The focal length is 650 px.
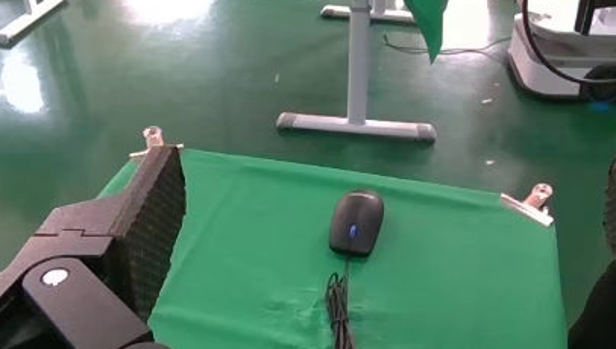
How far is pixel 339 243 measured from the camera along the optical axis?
803mm

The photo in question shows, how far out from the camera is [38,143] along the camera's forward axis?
6.742 feet

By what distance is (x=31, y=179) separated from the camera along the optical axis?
193.0 cm

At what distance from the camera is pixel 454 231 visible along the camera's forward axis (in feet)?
2.675

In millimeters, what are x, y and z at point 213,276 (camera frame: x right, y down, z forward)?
(-109, 118, 781)

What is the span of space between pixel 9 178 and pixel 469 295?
1.585m

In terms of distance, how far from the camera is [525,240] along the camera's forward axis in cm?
80.0

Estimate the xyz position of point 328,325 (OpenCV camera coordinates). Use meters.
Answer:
(0.024, 0.164, 0.728)

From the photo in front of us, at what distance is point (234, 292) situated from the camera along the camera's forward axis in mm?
763

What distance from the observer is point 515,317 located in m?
0.731

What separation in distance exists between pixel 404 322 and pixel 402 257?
0.091 m

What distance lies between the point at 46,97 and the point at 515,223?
1.858m

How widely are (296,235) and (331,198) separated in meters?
0.077

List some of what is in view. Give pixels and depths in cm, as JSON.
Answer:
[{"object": "black mouse", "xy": [357, 222], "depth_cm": 81.0}]

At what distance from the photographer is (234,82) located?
2.306 m
